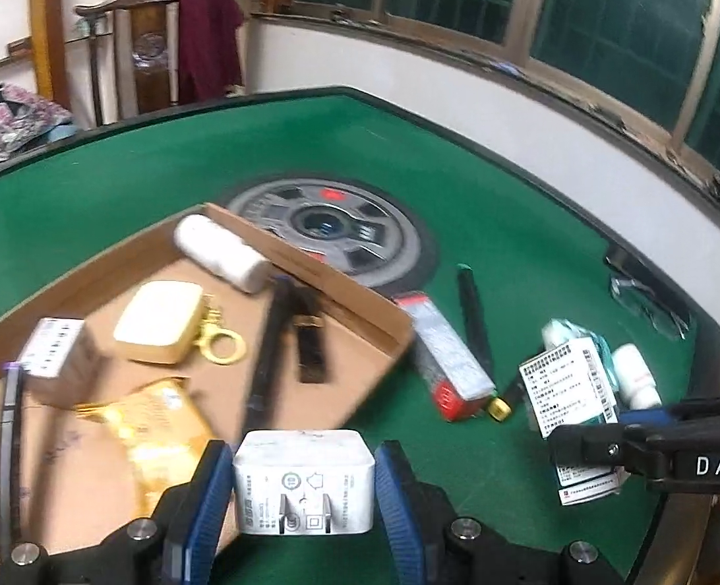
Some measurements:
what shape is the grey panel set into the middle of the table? It's round.
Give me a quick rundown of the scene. A gripper is holding a white plug adapter over a green table with a dark edge. A shallow cardboard box with assorted small items sits on the left, and more loose items lie to the right. There are windows and a wooden chair in the background.
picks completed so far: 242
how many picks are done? 242 picks
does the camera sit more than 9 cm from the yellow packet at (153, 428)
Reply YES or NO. YES.
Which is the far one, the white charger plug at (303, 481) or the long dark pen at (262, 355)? long dark pen
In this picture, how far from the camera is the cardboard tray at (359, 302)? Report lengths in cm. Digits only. 27.7
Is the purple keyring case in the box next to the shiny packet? There's a case with a ring by the packet, but it's pale yellow, not purple.
